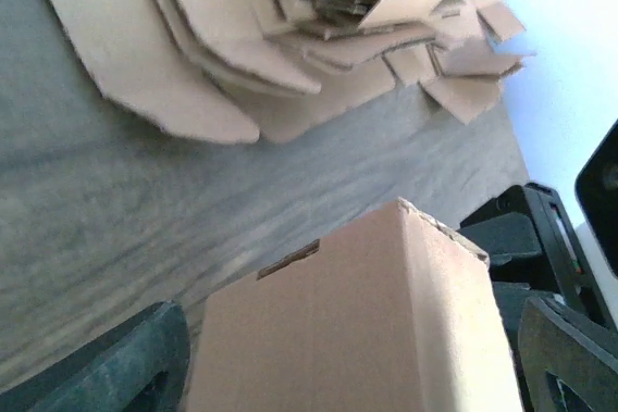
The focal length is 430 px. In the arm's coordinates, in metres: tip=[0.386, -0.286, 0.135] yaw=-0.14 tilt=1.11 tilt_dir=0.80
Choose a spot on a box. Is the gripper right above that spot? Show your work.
Box: at (372, 328)
Spot straight below the gripper: (111, 329)
Gap right in the image ≈ 0.011 m
Gap up in the image ≈ 0.000 m
Image right, in the arm's axes = (cos(yaw), sin(yaw)) = (cos(-0.14), sin(-0.14)) = (0.990, -0.140)
Image up, in the arm's axes = (-sin(yaw), cos(yaw)) = (0.140, 0.990)
Move = gap right * image right + gap up * image up = 0.011 * (0.990, -0.140) + 0.000 * (0.140, 0.990) = (0.011, -0.002) m
New position = tip + move = (0.386, -0.286) + (0.011, -0.002) = (0.397, -0.288) m
Length of the move = sqrt(0.011^2 + (-0.002)^2) = 0.011 m
Lined up (within 0.02 m)? 0.011 < 0.02, so yes
